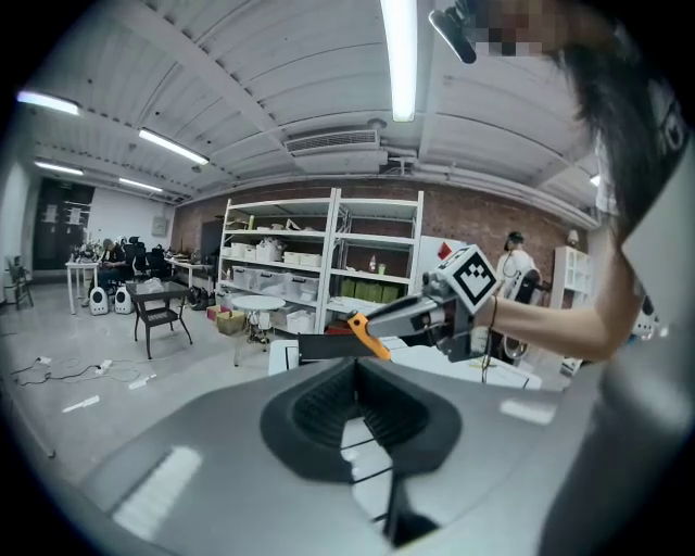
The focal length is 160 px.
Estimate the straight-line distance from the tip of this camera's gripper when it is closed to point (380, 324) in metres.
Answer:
0.106

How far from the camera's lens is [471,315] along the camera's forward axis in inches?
7.18

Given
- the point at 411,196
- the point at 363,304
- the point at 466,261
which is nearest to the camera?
the point at 466,261

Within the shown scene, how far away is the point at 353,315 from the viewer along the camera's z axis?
0.227 m

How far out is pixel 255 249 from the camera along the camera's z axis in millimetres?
2280

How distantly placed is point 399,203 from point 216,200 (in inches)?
175.64

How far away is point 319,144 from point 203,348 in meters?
2.937

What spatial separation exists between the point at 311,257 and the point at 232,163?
2.912 metres

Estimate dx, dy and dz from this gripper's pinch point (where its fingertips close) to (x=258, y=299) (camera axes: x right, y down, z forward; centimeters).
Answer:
(-94.2, 17.0, 142.1)

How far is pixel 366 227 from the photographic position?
243.8cm

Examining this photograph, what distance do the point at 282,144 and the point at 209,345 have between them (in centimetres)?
288.2

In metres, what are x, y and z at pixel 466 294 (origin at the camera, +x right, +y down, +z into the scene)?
(0.145, 0.022, 0.181)

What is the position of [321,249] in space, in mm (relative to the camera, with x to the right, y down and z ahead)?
(-466, -449, 2582)

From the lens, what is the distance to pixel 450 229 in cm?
218.1

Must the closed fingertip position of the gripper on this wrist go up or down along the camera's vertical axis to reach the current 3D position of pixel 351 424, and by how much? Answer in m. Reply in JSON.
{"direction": "down", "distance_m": 0.239}

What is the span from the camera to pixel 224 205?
323.1cm

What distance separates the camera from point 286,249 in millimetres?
2667

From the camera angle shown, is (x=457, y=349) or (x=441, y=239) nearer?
(x=457, y=349)

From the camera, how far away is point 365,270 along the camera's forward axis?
2.431m

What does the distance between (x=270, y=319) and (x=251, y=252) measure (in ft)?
3.488

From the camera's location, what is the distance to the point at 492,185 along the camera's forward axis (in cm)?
173.4

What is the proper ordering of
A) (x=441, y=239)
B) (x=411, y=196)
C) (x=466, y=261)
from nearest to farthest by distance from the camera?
1. (x=466, y=261)
2. (x=441, y=239)
3. (x=411, y=196)

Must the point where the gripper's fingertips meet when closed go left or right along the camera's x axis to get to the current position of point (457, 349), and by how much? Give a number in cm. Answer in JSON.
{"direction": "right", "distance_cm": 14.5}

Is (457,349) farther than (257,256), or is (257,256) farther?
(257,256)

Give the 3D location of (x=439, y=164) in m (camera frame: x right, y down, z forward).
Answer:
(1.433, -1.837, 2.173)

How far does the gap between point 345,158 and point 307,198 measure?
1.018m

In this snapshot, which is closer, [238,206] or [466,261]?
[466,261]
